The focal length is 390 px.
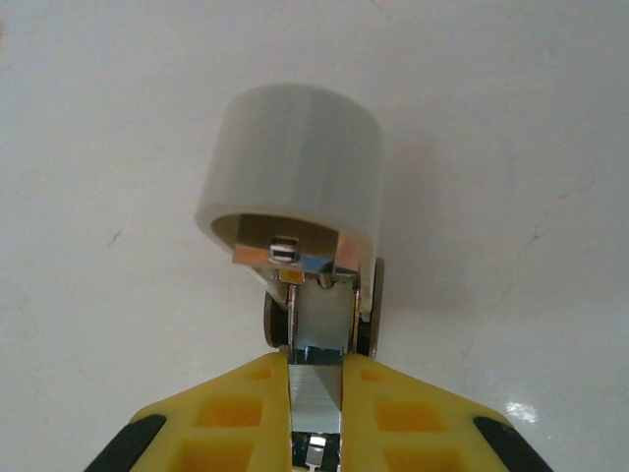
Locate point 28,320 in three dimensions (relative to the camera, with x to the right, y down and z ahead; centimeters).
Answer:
(-10.0, 3.0, 13.4)

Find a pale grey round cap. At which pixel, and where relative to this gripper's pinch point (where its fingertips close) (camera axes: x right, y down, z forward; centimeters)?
(295, 157), offset (-0.3, -4.2, -5.0)

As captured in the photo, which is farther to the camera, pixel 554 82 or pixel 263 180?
pixel 554 82

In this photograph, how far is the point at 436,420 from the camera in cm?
6.6

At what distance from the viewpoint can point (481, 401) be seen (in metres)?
0.111

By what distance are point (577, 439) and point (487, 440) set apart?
0.245ft

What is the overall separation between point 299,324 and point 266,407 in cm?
2.5

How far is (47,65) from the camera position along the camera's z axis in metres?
0.117

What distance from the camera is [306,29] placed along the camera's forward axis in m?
0.103

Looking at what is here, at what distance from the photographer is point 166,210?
0.118 m

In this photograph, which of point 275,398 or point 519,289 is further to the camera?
point 519,289

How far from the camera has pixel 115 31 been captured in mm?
112

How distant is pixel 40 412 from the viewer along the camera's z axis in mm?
140

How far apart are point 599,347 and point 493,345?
1.05 inches

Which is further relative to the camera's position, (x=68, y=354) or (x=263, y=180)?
(x=68, y=354)

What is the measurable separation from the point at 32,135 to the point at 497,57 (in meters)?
0.139

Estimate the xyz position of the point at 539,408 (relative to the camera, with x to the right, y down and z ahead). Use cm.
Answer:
(6.4, 4.9, 10.8)

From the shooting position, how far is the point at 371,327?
0.095 metres
